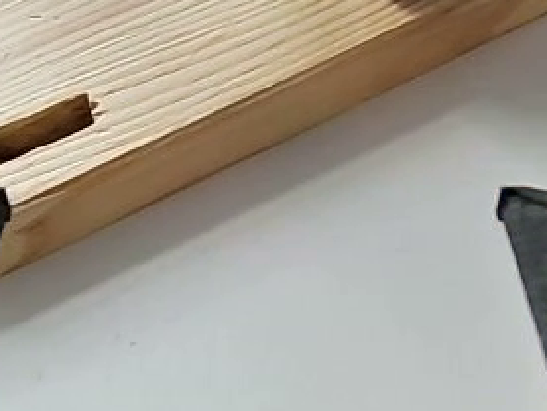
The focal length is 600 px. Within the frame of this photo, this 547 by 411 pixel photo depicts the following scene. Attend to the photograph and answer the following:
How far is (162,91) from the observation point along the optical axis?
180 millimetres

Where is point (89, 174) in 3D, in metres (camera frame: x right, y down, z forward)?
(-0.053, -0.009, 0.171)

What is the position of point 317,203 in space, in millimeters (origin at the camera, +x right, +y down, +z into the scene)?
(13, -1, 182)

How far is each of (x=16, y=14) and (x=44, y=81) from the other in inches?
1.38

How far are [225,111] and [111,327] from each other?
71mm

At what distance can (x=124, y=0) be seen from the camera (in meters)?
0.200

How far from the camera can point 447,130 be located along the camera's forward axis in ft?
0.613

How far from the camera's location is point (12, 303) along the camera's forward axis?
7.16 inches

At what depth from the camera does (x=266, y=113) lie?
0.595 ft

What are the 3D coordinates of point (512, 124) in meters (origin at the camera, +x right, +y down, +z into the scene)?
(0.074, -0.025, 0.184)

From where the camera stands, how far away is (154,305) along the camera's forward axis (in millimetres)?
175

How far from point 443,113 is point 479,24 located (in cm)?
3.2

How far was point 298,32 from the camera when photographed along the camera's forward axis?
18.3 centimetres

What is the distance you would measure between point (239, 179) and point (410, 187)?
5.3 cm

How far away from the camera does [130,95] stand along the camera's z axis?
181mm

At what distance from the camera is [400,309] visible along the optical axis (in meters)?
0.163

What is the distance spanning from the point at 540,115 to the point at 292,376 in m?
0.110

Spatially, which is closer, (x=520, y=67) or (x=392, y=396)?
(x=392, y=396)

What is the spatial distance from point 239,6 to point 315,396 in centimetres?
12.1
